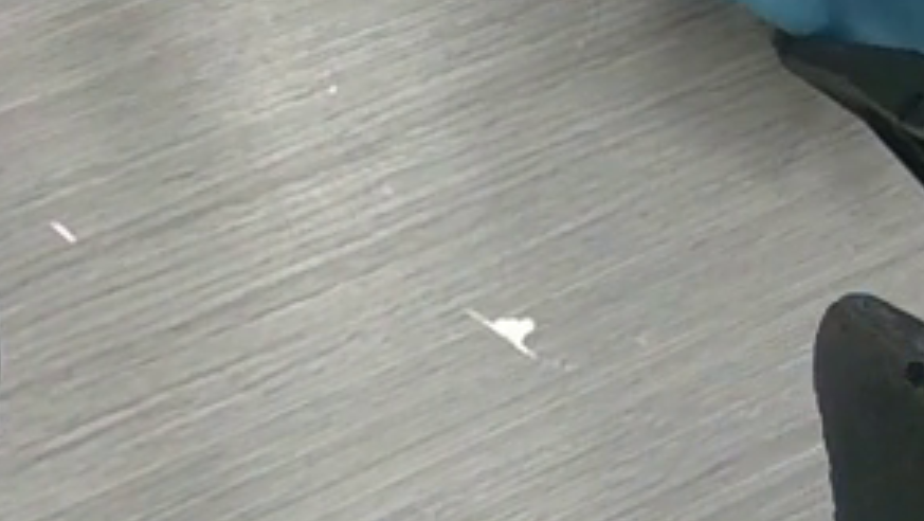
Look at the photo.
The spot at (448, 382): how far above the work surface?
Around 0.0 cm

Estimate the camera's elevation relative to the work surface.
Around 34.3 cm

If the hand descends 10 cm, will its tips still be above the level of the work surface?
Yes

